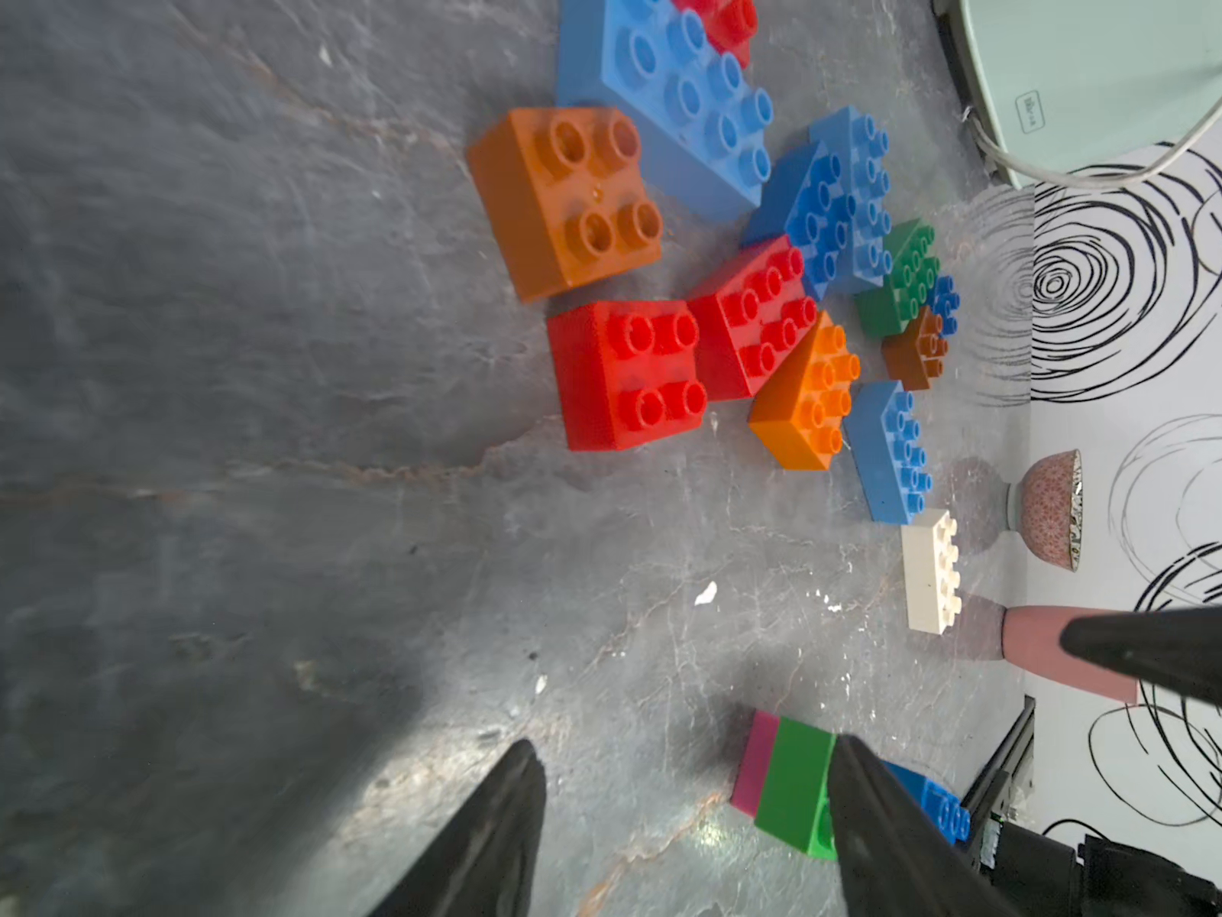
Input: If the arm is centered on the blue brick at (880, 428) and needs to be centered on the orange brick at (574, 215), does it move left or right in the camera view?
Output: Left
Input: Scanning this photo from top to bottom, which of the blue brick at (880, 428) or the green brick at (793, 816) do you reach last?
Output: The green brick
Input: Which side of the orange brick at (574, 215), left or right from the camera's view, can a gripper come in from sideways with no risk of bumping the blue brick at (880, 428)?
Output: Left
Input: Which of the green brick at (793, 816) or the blue brick at (880, 428) has the larger y coordinate if y increases downward in the image?
Output: The green brick
Input: With two side-by-side cameras at this spot, which would have the bigger pixel offset between views: the blue brick at (880, 428) or the green brick at (793, 816)?
Output: The green brick
Input: A helper must lay a rope straight from the camera to one object. Which requires the shortest rope, the green brick at (793, 816) or the orange brick at (574, 215)?
Output: The orange brick
